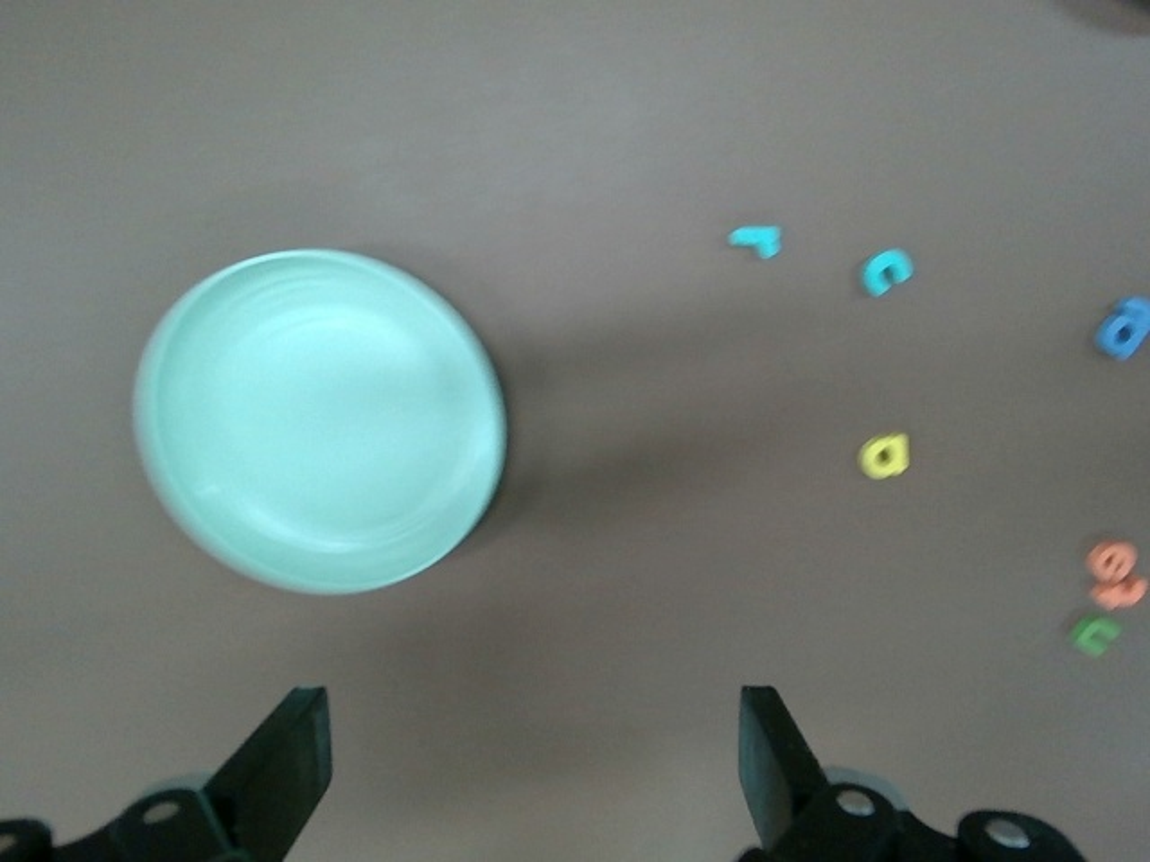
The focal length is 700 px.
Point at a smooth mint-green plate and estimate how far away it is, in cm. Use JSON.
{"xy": [320, 422], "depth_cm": 40.7}
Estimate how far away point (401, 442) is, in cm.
41.1
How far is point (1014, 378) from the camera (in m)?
0.425
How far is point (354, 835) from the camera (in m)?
0.491
